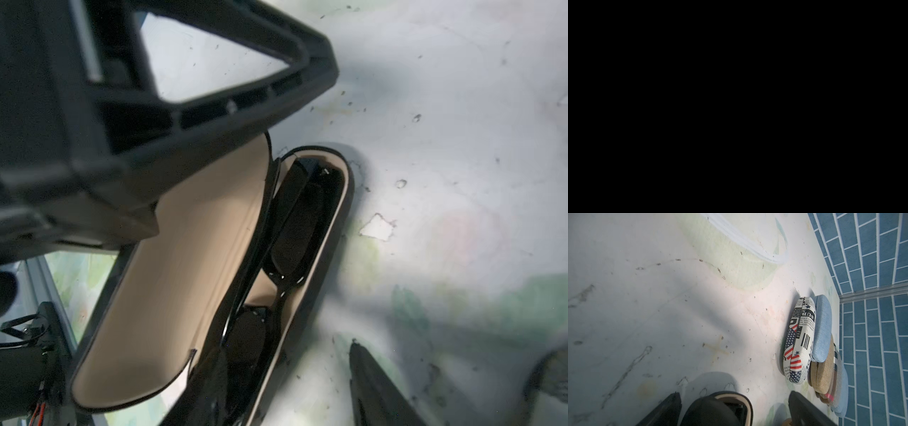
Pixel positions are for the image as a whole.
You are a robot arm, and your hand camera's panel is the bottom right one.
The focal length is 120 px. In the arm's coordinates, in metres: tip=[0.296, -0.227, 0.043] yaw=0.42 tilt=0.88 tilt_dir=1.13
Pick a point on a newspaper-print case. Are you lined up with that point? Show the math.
Newspaper-print case: at (798, 340)
Where the gripper would land if it went straight down: (712, 382)
Gap right in the picture ≈ 0.143 m
Gap up in the picture ≈ 0.035 m
Picture right, in the arm's axes = (cos(yaw), sin(yaw)) = (cos(0.42), sin(0.42)) = (0.913, 0.408)
Picture up, in the arm's axes = (-sin(yaw), cos(yaw)) = (-0.408, 0.913)
Move = gap right × picture right + gap up × picture up = 0.143 × (0.913, 0.408) + 0.035 × (-0.408, 0.913) = (0.116, 0.090) m
New position = tip + move = (0.296, -0.227) + (0.116, 0.090) = (0.412, -0.137) m
Length of the move = √(0.116² + 0.090²) = 0.147 m
Lined up (within 0.02 m)? 0.147 ≥ 0.02, so no
